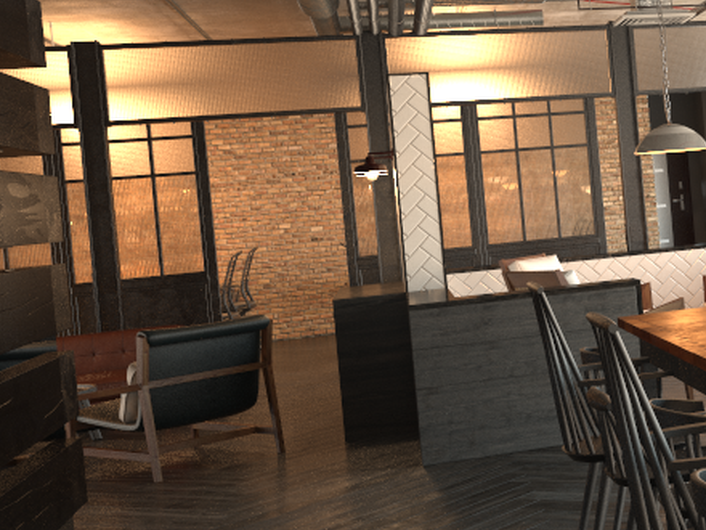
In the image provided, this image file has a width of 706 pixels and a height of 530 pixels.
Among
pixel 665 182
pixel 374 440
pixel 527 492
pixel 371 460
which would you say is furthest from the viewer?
pixel 665 182

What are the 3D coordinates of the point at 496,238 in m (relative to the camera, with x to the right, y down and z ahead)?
(1.20, -0.22, 12.47)

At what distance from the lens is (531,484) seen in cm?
640

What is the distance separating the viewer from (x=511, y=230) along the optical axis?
40.9 feet

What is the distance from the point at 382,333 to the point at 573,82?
12.5 feet

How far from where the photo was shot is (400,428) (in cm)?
846

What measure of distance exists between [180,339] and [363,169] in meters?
1.42

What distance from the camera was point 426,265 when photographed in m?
8.41

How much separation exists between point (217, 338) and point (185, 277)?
4.28m

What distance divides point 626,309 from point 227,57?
5.12m

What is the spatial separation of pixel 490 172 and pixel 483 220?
434 mm

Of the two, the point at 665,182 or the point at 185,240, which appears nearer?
the point at 185,240

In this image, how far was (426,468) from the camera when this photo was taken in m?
7.22

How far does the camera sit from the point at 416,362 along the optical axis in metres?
7.26

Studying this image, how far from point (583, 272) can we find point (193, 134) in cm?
362

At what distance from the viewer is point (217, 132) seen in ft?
53.2

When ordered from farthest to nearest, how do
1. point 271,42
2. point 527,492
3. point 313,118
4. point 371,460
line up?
point 313,118, point 271,42, point 371,460, point 527,492

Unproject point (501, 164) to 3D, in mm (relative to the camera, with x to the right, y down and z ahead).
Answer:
(1229, -886, 12447)

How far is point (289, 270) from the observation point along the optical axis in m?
16.3

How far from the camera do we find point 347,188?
491 inches

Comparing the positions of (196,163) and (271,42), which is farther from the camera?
(196,163)

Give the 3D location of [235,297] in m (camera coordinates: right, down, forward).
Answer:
(-1.17, 0.35, 16.28)

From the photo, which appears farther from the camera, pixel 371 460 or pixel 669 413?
pixel 371 460
